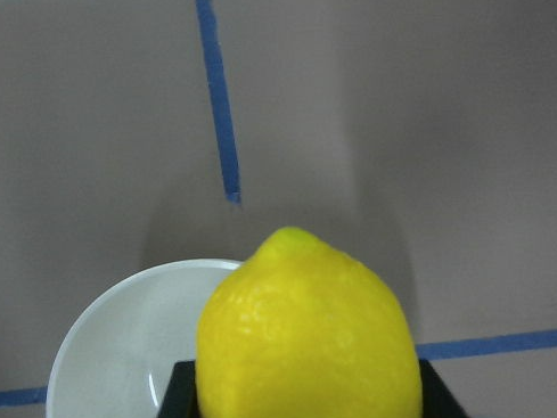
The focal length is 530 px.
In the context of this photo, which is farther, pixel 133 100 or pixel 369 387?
pixel 133 100

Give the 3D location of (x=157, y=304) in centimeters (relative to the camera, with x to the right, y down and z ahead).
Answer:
(-6.2, 4.9, 27.1)

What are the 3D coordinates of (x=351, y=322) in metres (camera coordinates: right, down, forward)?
(0.018, 0.028, 0.130)

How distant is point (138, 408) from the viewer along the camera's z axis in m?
0.275

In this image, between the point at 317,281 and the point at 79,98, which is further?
the point at 79,98

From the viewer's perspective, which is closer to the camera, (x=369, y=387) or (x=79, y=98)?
(x=369, y=387)

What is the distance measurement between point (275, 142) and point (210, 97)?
0.042 m

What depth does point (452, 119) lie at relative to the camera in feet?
0.891

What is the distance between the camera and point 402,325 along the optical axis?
144 millimetres

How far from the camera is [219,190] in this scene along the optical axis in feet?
0.928

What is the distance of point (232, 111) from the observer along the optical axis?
27.7cm

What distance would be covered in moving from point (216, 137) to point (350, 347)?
175mm

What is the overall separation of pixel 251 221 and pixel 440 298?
10.8cm

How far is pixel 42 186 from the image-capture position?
0.289 m

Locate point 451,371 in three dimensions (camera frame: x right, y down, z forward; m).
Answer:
(0.092, 0.087, 0.288)

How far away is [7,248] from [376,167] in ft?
0.686

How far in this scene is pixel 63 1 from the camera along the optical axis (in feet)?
0.905

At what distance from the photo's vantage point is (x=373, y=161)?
0.276 metres

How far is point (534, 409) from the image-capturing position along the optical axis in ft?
0.944

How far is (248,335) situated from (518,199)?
19.8 centimetres

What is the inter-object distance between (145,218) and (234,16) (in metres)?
0.117
